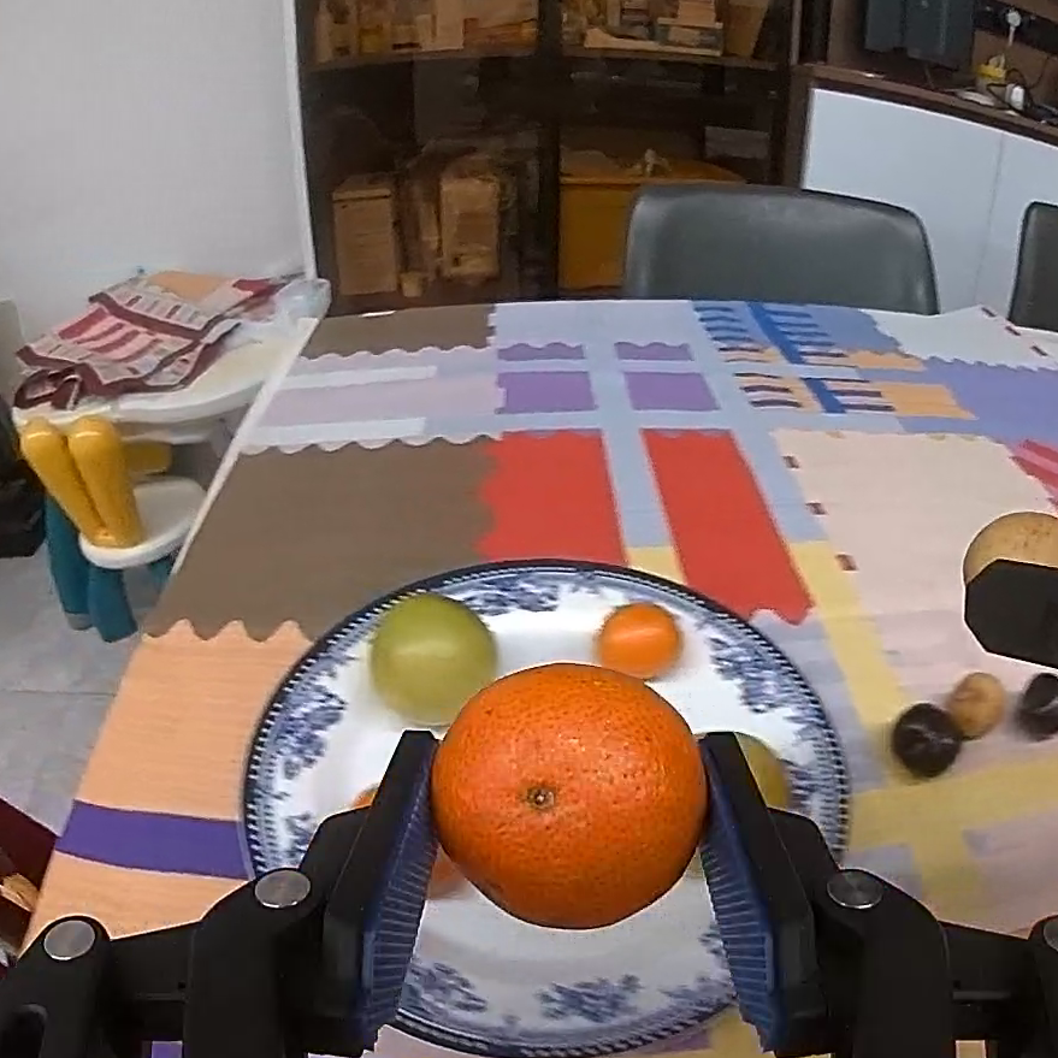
> Is the large round orange at (565, 785) more than 9 centimeters in width?
Options: Yes | No
No
> Which is at less depth: the plate at (498, 986) or the large round orange at (565, 785)?
Options: the large round orange | the plate
the large round orange
> What is the Euclidean distance between the large round orange at (565, 785) and the plate at (498, 986)?
Options: 7.0 centimeters | 9.9 centimeters | 13.9 centimeters | 4.9 centimeters
13.9 centimeters
